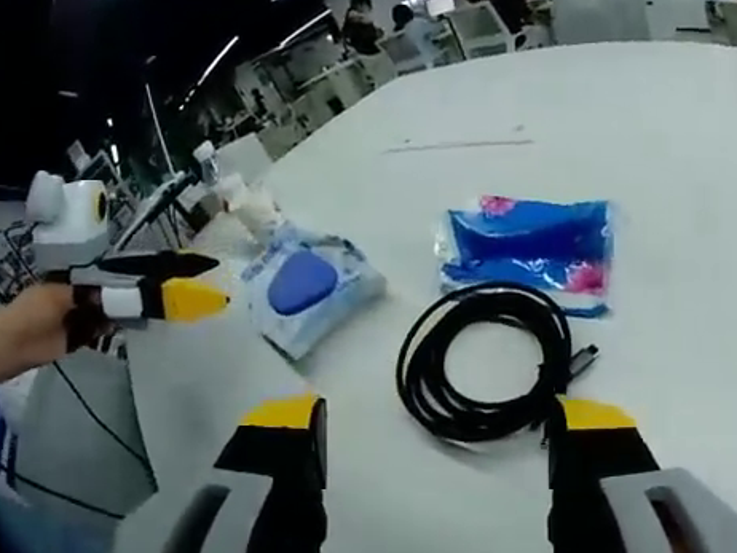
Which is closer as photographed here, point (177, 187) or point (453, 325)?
point (453, 325)

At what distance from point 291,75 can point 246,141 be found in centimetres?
336.1

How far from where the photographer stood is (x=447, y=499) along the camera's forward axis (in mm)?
150

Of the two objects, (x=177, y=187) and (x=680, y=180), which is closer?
(x=680, y=180)

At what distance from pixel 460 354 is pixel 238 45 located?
5.763m

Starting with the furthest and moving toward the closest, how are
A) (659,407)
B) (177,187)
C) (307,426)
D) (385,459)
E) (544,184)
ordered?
1. (177,187)
2. (544,184)
3. (385,459)
4. (659,407)
5. (307,426)

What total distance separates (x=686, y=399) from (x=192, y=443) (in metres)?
0.395

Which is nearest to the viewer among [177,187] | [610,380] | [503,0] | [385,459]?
[610,380]

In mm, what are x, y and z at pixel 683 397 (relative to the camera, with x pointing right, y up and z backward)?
(159, -70, -109)

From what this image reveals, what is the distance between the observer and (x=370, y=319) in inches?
10.95

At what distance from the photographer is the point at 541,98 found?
0.432m

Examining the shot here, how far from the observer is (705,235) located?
0.151 m

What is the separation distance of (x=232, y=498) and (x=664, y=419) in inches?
7.36

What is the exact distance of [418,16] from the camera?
2.433 metres

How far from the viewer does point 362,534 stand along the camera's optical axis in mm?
155

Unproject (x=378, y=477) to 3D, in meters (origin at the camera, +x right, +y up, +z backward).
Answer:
(0.001, -0.122, -0.178)

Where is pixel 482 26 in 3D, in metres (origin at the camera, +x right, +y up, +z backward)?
(0.791, 1.928, -1.949)

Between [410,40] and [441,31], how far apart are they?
39.5 centimetres

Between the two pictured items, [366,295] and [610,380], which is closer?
[610,380]

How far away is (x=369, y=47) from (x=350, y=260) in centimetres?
350.2

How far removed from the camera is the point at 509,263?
0.235m

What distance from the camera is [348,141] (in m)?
0.702

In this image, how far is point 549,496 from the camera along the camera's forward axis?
0.402ft
